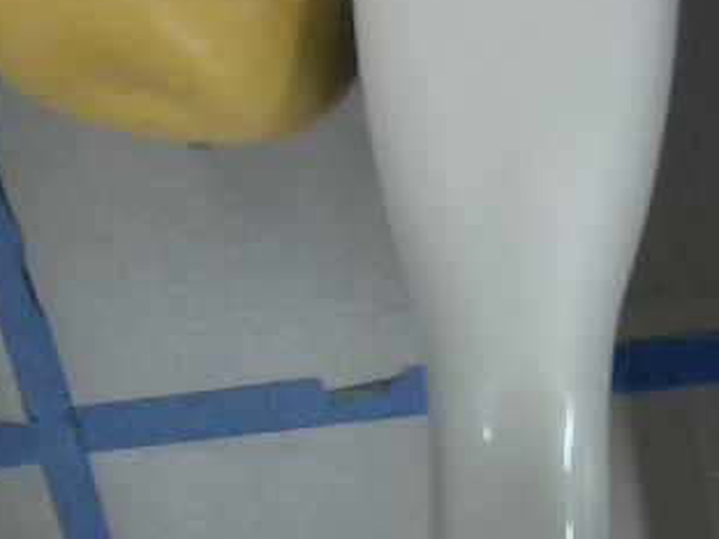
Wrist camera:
Q1. What's the depth to the spot at pixel <359, 445>? In mm, please.
A1. 203 mm.

Q2. What is the depth value of the spot at pixel <475, 417>? In mm, please.
A2. 129 mm.

Q3. How far away from the viewer does the spot at pixel <486, 86> sit? In mm, please.
A3. 125 mm.

